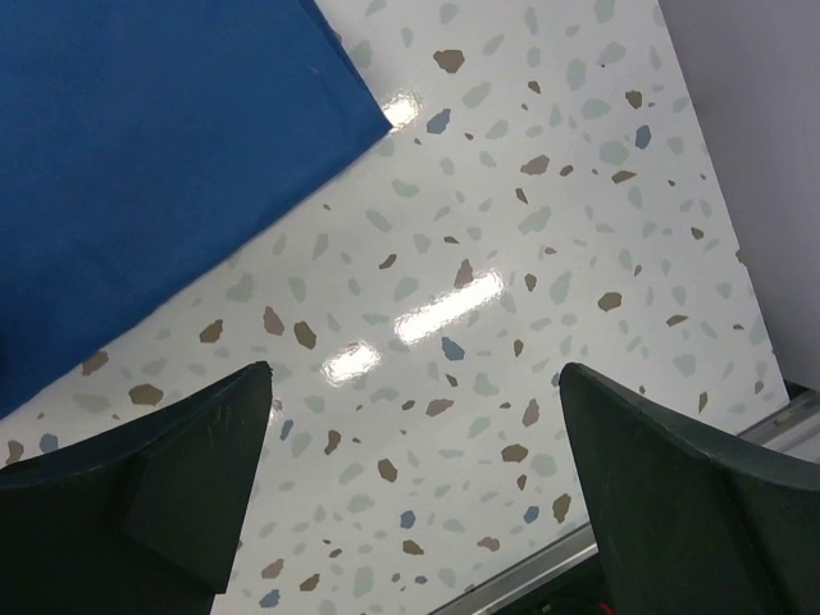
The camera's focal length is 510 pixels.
### What left-right shift would put the TCP in line with the cloth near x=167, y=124?
[A] right: 6 in
[B] left: 6 in
B

### How far should I advance the hand so its fingertips are level with the cloth?
[A] 2 in
[B] 8 in
[C] 1 in
[D] 4 in
B

